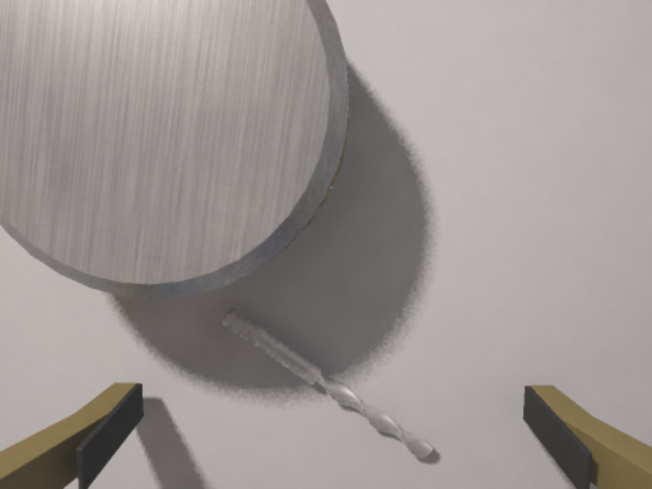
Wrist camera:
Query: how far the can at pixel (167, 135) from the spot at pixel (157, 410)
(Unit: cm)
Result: around 8.4 centimetres
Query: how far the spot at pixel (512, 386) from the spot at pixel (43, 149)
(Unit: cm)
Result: around 13.0 centimetres
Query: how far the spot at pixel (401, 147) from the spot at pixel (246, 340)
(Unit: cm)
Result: around 6.8 centimetres
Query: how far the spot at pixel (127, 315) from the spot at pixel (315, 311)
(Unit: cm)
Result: around 5.3 centimetres
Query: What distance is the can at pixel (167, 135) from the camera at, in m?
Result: around 0.108 metres
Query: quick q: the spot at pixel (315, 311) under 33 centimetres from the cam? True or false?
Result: true
